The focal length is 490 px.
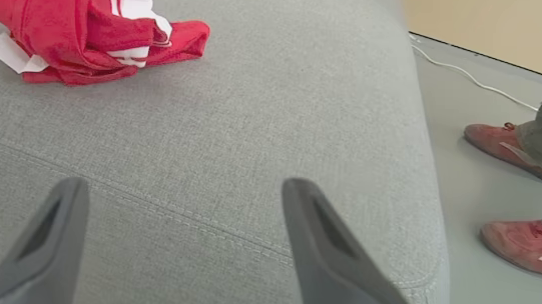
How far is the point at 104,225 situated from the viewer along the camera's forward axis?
0.341 meters

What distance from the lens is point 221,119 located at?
1.299ft

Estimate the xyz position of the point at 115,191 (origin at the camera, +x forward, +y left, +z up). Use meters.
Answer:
(0.341, 0.109, -0.029)

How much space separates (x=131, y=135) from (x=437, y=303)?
9.80 inches

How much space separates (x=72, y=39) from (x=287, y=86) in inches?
7.96

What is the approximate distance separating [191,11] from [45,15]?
21.8 cm

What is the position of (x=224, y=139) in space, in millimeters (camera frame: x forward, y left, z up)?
(382, 35, 9)

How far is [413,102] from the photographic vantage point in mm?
569

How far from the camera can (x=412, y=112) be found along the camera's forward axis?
0.545 meters

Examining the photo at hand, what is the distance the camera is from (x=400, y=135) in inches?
19.08

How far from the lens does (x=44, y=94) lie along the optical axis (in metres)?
0.360

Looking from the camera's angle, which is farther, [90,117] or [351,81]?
[351,81]

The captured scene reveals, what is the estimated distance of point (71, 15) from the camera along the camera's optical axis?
1.080 ft

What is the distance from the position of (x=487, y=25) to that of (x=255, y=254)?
174.6 cm

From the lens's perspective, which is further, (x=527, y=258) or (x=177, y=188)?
(x=527, y=258)

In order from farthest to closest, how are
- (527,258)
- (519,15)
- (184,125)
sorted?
(519,15) → (527,258) → (184,125)

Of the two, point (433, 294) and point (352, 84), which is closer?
point (433, 294)

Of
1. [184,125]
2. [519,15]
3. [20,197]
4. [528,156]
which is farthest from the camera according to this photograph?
[519,15]

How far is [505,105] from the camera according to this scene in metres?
1.618

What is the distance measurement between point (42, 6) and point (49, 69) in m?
0.052

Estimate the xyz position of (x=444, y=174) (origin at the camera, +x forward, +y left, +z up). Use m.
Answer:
(1.147, -0.372, -0.049)

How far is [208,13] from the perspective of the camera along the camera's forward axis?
0.531 meters

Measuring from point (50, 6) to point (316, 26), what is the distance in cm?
34.0
